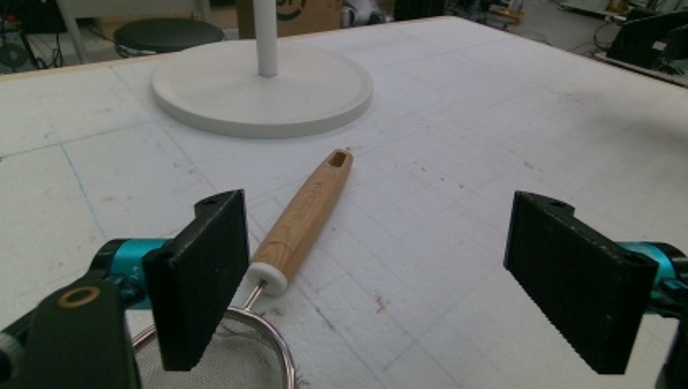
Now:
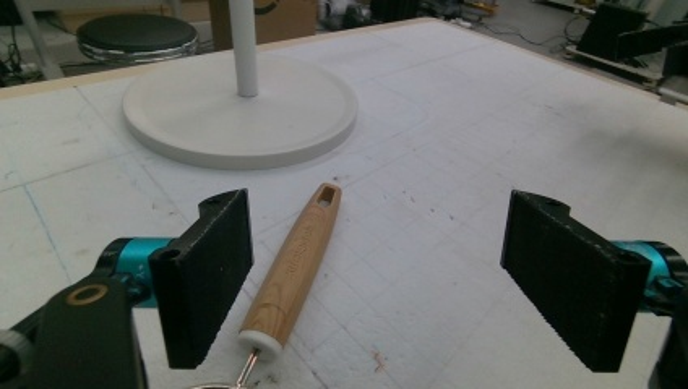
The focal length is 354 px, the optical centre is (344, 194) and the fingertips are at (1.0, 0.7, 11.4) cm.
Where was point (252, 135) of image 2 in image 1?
[270, 108]
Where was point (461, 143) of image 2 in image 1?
[475, 123]
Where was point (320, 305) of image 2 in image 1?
[327, 253]
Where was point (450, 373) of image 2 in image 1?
[451, 318]
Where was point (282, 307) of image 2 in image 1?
[289, 245]
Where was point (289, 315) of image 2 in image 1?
[295, 254]
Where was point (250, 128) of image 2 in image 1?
[268, 103]
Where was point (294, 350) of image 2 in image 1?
[299, 290]
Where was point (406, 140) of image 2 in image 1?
[420, 118]
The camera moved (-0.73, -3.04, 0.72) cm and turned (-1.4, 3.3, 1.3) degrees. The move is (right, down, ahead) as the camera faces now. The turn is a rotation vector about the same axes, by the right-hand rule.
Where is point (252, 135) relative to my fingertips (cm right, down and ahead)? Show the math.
In image 1: (270, 108)
Lens distortion: small
Without the rotation = (270, 108) rotated by (1.4, -3.3, -1.3) degrees = (246, 99)
Disparity in y = 99 - 135 = -36 px
Pixels from centre = 99 - 194 = -95 px
Depth = (focal length × move down - pixels from centre × move ahead) / disparity = (354 × (-3.04) - (-95) × 0.72) / (-36) = (-1076.16 - (-68.4)) / (-36) = -1007.76 / (-36) = 28.0 cm
Right of the camera = (x - centre x) × depth / focal length = (252 - 344) × 28.0 / 354 = -7.3 cm
Down from the camera = (y - centre y) × depth / focal length = (135 - 194) × 28.0 / 354 = -4.7 cm
Offset = (right, down, depth) - fingertips = (-7.3, -4.7, 28.0) - (1.0, 0.7, 11.4) = (-8.3, -5.4, 16.6) cm
Between the fingers? no
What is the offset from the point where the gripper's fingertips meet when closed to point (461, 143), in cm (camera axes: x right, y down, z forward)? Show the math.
In image 1: (475, 123)
Lens distortion: small
Without the rotation = (475, 123) rotated by (1.4, -3.3, -1.3) degrees = (451, 113)
Disparity in y = 113 - 143 = -30 px
Pixels from centre = 113 - 194 = -81 px
Depth = (focal length × move down - pixels from centre × move ahead) / disparity = (354 × (-3.04) - (-81) × 0.72) / (-30) = (-1076.16 - (-58.32)) / (-30) = -1017.84 / (-30) = 33.9 cm
Right of the camera = (x - centre x) × depth / focal length = (461 - 344) × 33.9 / 354 = 11.2 cm
Down from the camera = (y - centre y) × depth / focal length = (143 - 194) × 33.9 / 354 = -4.9 cm
Offset = (right, down, depth) - fingertips = (11.2, -4.9, 33.9) - (1.0, 0.7, 11.4) = (10.2, -5.6, 22.5) cm
Between the fingers? no
